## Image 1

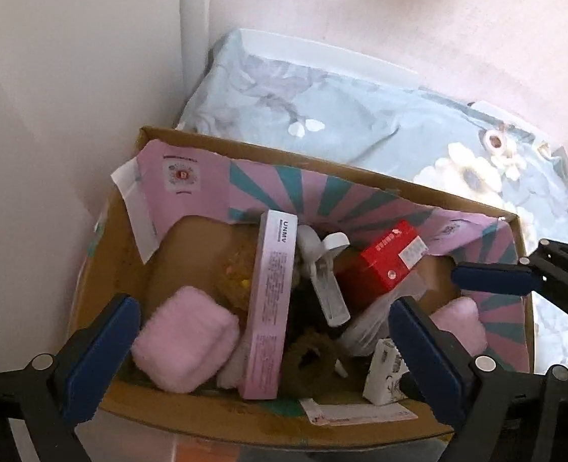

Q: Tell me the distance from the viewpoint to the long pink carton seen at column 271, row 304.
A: About 22.0 centimetres
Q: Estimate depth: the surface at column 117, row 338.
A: About 8.6 centimetres
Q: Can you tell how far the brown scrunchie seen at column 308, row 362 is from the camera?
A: About 22.7 centimetres
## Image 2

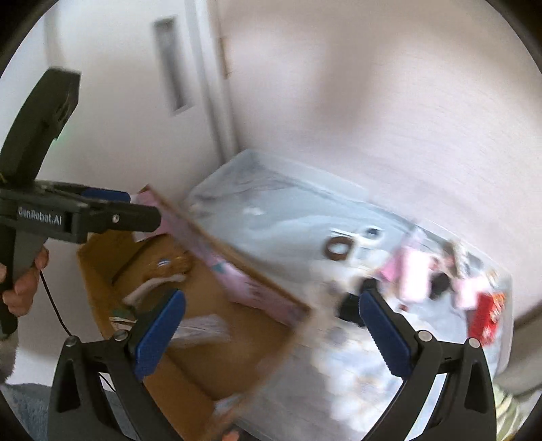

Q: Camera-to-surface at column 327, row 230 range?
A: About 30.6 centimetres
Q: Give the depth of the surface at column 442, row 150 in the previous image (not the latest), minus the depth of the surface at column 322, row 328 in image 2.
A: 20.0 centimetres
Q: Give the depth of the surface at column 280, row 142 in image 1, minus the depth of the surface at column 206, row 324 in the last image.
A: 13.0 centimetres
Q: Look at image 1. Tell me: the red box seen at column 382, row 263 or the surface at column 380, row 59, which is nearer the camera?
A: The red box seen at column 382, row 263
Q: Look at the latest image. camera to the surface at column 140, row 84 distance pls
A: About 24.4 centimetres
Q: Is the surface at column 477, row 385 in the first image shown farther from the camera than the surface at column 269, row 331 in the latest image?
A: No
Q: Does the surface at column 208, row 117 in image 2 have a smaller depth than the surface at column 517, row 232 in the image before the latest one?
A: No
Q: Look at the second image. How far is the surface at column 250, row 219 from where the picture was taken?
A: About 34.2 centimetres
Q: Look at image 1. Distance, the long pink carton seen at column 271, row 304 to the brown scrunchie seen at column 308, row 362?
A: About 5.7 centimetres
